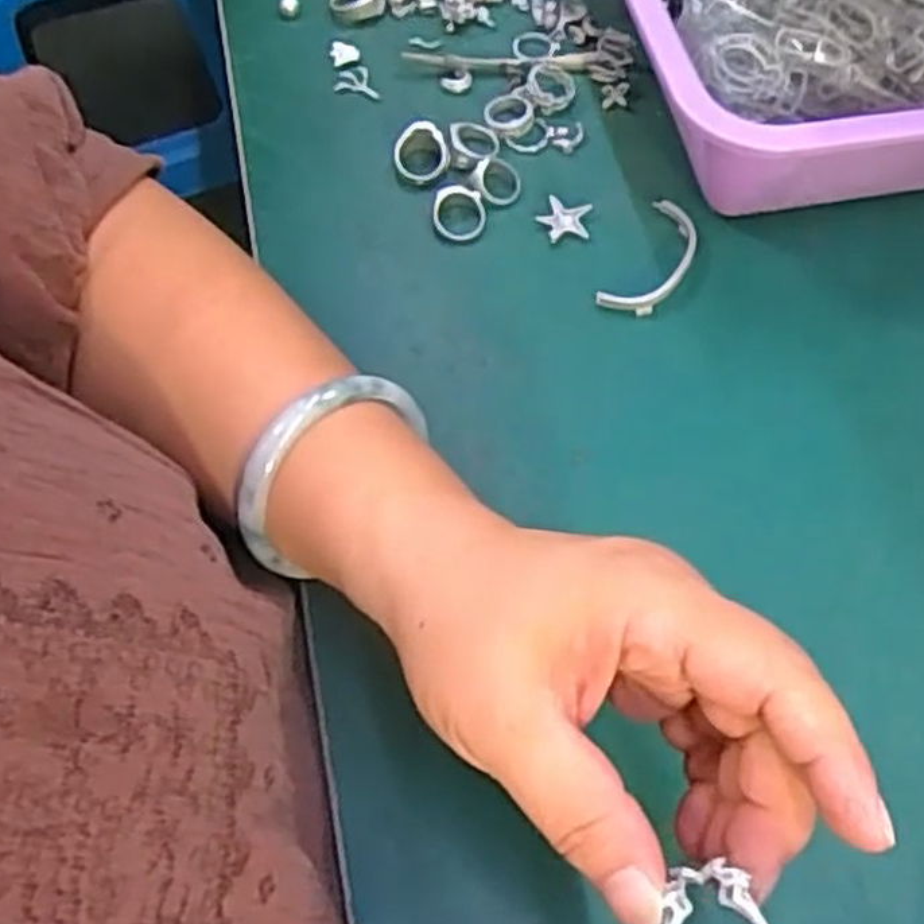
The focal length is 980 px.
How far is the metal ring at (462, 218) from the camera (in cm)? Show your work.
Endpoints: (459, 184), (459, 245)
Physical size ≈ 2.7 cm
Size in pixels = 245 - 184 = 61 px
Distance = focal length · physical size / size in pixels = 980 · 2.7 / 61 = 43.4 cm
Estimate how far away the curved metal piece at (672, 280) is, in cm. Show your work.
Endpoints: (680, 206), (612, 312)
Physical size ≈ 5.5 cm
Size in pixels = √((680 - 612)² + (312 - 206)²) = 126 px
Distance = focal length · physical size / size in pixels = 980 · 5.5 / 126 = 42.8 cm
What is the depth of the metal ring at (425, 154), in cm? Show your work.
Endpoints: (421, 120), (421, 188)
Physical size ≈ 3.1 cm
Size in pixels = 188 - 120 = 68 px
Distance = focal length · physical size / size in pixels = 980 · 3.1 / 68 = 44.7 cm
